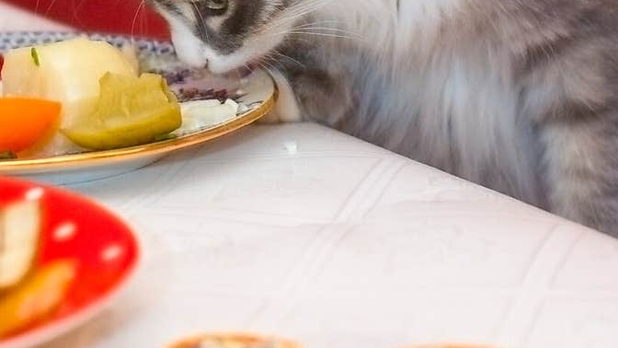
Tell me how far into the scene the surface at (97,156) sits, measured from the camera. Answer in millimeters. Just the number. 692
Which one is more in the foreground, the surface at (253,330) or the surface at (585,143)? surface at (253,330)
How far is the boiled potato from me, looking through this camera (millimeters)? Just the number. 746
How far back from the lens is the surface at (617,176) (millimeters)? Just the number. 843
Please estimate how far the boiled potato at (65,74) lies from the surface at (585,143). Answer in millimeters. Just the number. 231
